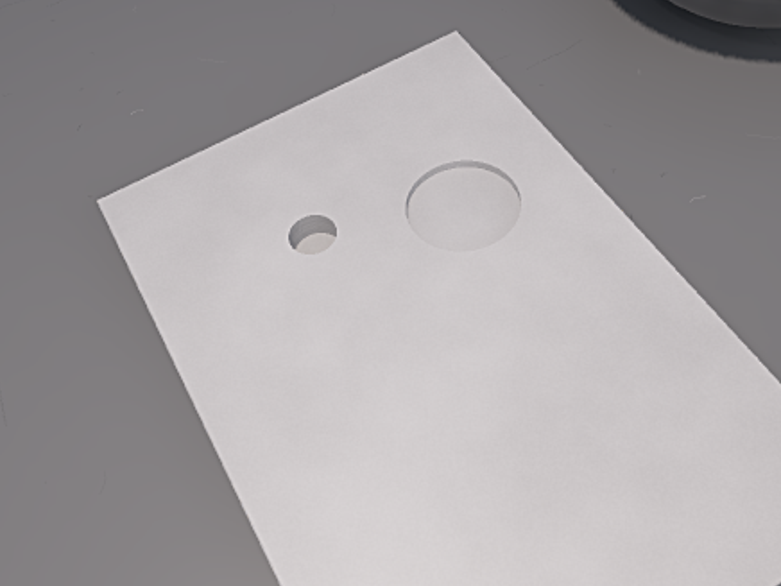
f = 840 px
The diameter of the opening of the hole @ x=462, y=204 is 38 millimetres.
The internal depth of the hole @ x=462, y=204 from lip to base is 3 millimetres.
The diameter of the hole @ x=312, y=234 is 16 millimetres.
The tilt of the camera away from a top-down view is 34 deg.
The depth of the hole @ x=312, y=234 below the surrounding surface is 10 millimetres.
